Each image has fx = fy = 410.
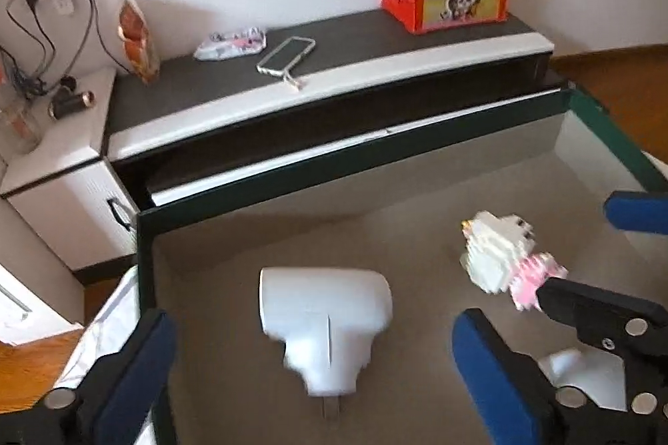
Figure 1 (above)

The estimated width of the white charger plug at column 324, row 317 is 0.048 metres.
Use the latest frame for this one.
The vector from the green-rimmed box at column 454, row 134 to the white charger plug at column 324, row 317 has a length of 0.128 metres.
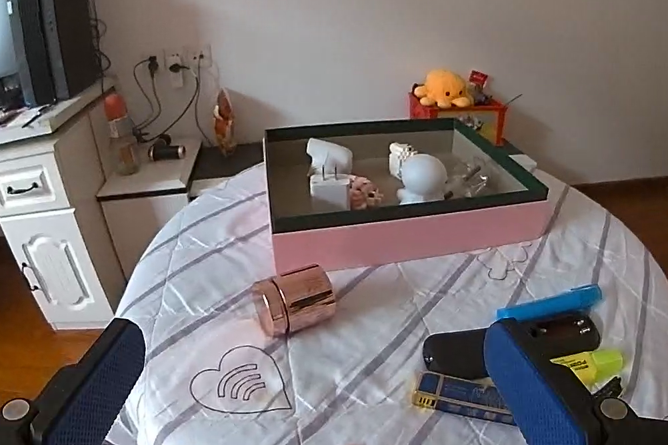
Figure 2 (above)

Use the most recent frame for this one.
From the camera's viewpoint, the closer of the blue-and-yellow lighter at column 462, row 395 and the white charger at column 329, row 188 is the blue-and-yellow lighter.
